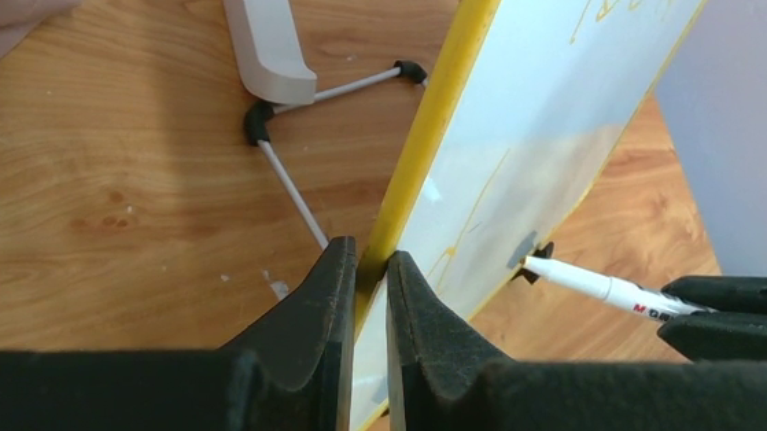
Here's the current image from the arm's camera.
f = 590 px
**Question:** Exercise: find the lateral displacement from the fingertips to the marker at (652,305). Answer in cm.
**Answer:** 9.3 cm right

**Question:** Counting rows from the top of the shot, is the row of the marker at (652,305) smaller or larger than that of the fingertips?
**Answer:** larger

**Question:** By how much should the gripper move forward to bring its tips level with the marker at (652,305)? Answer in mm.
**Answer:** roughly 16 mm

